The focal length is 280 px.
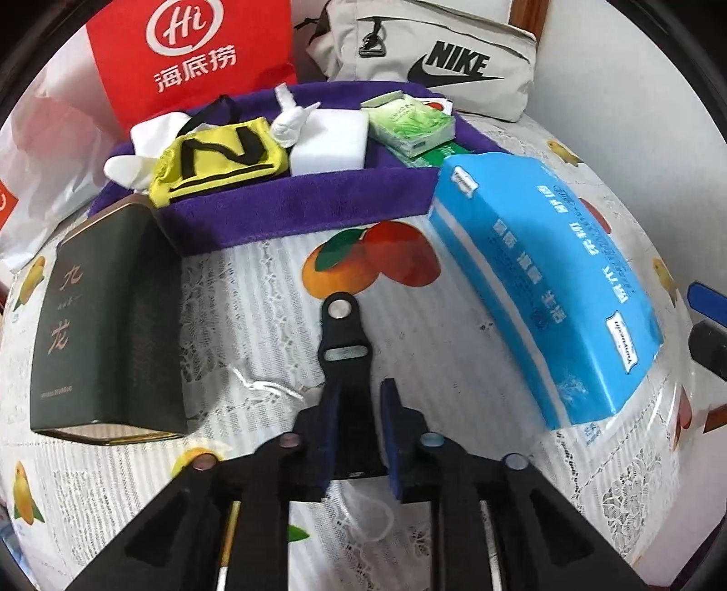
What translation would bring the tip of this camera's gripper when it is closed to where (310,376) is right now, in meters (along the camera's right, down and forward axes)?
(-0.023, -0.005, 0.001)

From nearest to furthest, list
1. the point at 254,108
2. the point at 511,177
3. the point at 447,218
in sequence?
1. the point at 511,177
2. the point at 447,218
3. the point at 254,108

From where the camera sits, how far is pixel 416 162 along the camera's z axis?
19.8 cm

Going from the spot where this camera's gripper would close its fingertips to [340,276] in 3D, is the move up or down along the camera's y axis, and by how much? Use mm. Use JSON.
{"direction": "up", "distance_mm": 57}

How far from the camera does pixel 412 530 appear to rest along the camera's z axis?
0.321ft

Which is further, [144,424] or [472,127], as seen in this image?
[472,127]

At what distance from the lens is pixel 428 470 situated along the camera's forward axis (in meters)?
0.068

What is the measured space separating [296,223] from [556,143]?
0.433m

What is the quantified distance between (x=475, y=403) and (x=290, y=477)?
0.099 m

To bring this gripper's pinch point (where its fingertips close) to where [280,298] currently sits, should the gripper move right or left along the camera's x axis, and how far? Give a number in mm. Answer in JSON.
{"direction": "left", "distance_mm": 43}

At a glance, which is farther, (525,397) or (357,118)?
(357,118)

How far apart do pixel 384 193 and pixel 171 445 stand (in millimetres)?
189

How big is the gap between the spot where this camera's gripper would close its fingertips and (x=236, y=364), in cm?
6.3

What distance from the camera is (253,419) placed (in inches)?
4.75

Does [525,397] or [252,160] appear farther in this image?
[252,160]

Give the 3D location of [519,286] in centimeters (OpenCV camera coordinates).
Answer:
(7.7, -1.4, 11.7)

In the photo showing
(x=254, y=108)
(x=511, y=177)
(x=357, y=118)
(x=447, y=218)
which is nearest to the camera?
(x=511, y=177)

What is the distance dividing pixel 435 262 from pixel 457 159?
0.212 ft

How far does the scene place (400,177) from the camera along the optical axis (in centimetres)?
15.2

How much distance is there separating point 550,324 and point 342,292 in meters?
0.107

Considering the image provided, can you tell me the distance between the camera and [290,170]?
0.182 meters

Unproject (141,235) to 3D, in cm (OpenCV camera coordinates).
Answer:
(-10.8, -4.0, 10.3)

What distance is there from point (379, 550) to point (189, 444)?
4.15 inches

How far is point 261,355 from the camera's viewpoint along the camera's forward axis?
0.135 metres

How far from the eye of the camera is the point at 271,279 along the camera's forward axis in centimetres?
15.4

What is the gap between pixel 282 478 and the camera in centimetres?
6.5

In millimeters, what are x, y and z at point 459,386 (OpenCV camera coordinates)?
(51, 36, 132)
